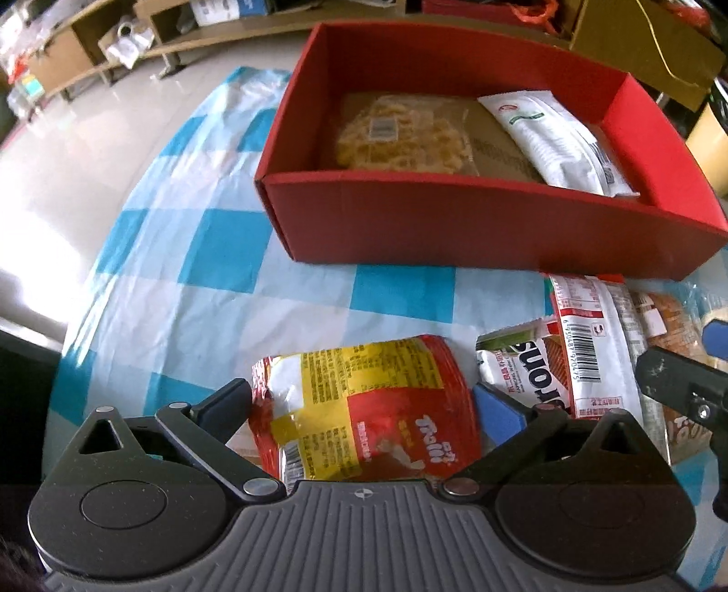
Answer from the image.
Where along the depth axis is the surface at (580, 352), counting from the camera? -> 0.128 m
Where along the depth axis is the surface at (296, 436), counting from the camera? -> 0.117 m
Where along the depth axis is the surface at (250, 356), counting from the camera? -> 0.162 m
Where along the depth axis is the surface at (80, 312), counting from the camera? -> 0.176 m
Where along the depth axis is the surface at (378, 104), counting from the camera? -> 0.196 m
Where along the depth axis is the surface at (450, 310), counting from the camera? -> 0.166 m
